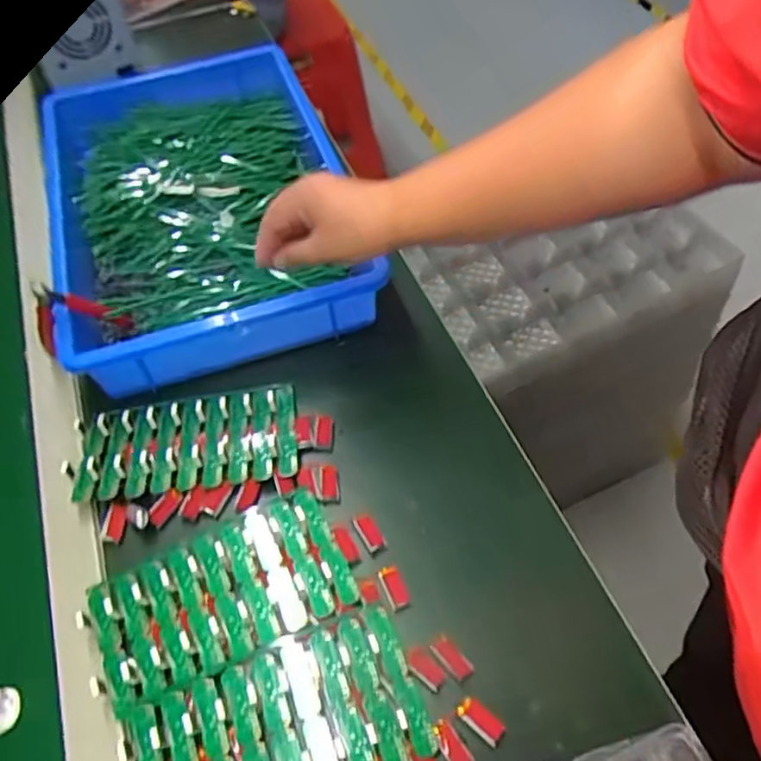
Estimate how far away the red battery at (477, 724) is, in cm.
43.4
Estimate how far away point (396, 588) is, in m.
0.486
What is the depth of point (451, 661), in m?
0.449
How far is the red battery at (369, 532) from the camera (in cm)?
51.1
